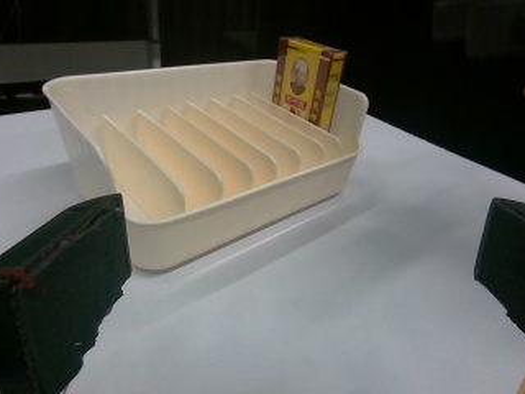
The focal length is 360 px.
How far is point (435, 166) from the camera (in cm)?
43.1
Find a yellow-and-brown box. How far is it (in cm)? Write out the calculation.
Pixel: (309, 61)
Endpoints: (298, 113), (314, 43)
Apparent size = sqrt((314 - 298)^2 + (113 - 43)^2) = 72 px
True size: about 6.3 cm
Depth = focal length * true size / apparent size = 360 * 6.3 / 72 = 31.5 cm
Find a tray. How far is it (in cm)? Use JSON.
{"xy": [207, 135], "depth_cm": 27.8}
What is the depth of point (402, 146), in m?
0.47
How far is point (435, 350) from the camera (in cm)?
21.9
